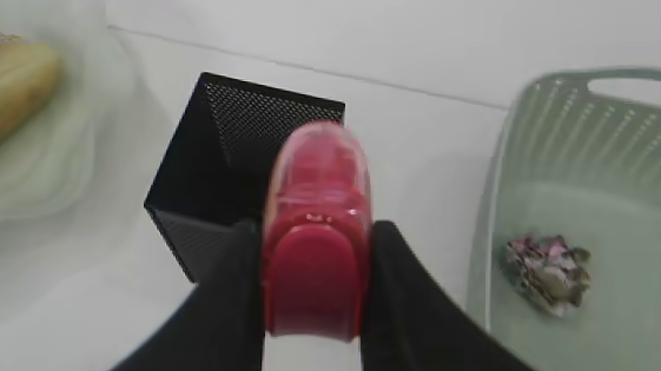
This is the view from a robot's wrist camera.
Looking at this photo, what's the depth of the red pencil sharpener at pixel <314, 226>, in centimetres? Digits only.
9.9
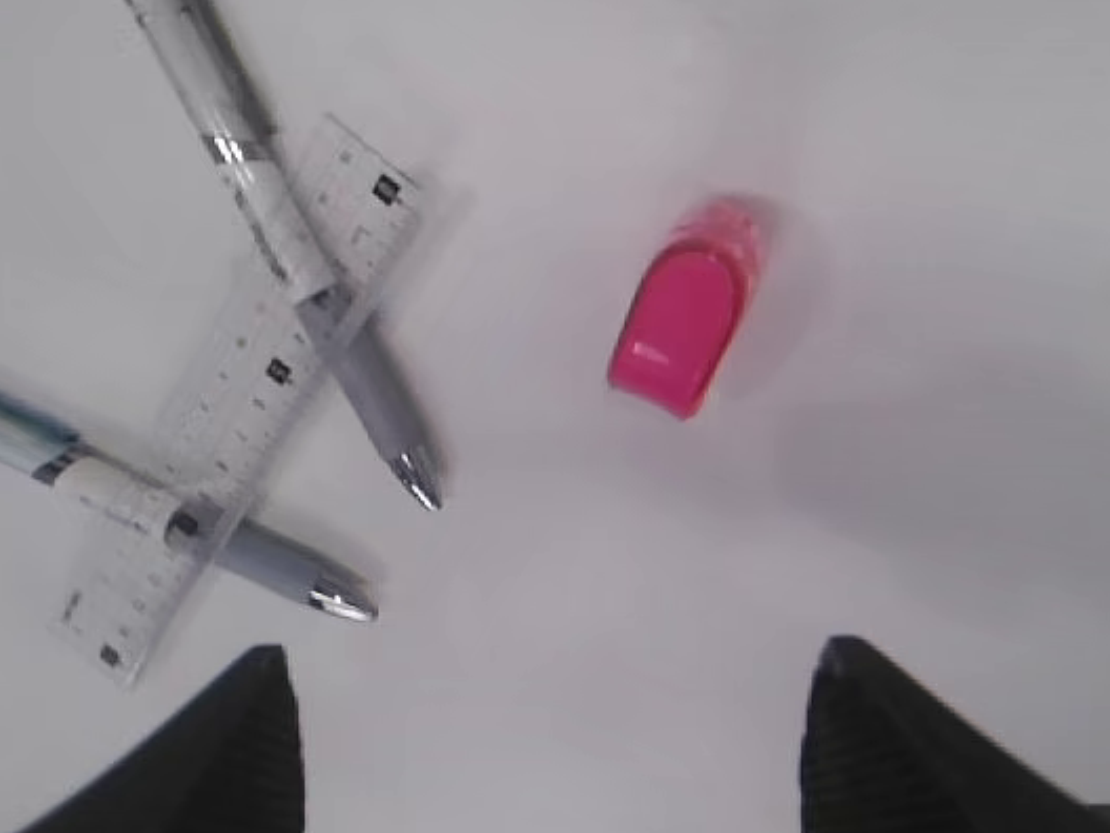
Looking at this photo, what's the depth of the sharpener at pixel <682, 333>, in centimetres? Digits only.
18.2
